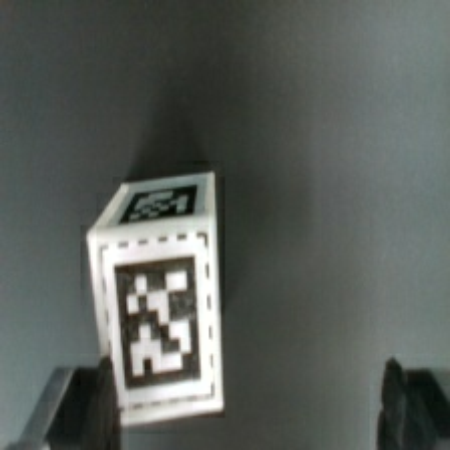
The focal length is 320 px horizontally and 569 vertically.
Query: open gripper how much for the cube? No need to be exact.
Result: 3 centimeters.
